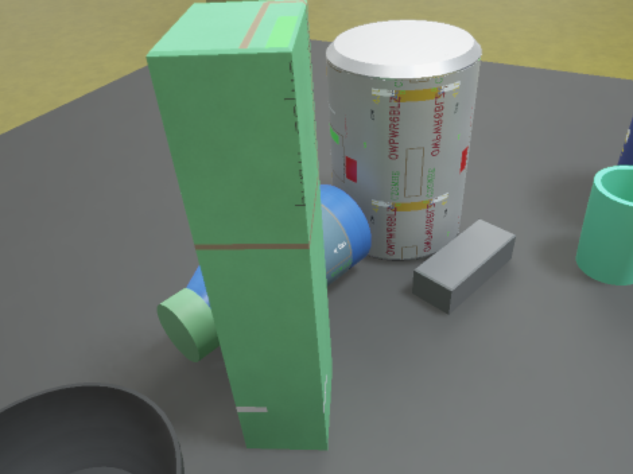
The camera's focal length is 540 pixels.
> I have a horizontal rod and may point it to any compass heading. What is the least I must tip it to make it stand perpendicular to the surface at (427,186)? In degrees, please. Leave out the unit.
0
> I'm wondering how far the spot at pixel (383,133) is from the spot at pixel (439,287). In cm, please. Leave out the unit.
7.8
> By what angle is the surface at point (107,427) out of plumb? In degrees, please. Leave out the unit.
28
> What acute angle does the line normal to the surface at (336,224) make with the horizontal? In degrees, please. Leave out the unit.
47
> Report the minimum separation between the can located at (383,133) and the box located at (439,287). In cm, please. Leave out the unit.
0.7
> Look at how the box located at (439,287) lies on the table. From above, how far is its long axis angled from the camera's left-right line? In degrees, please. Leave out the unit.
44
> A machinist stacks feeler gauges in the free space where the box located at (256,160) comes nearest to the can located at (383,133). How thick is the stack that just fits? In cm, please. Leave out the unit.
7.6
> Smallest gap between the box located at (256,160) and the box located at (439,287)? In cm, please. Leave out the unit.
6.2
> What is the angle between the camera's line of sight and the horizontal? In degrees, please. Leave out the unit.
37
